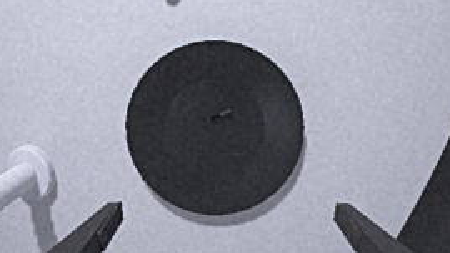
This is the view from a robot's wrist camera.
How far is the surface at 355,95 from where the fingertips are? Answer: 35.6 cm
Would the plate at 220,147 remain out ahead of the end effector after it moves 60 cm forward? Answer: no
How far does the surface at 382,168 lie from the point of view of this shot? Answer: 46.8 cm
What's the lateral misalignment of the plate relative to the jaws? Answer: left: 0.6 cm
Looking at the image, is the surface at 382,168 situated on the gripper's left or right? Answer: right
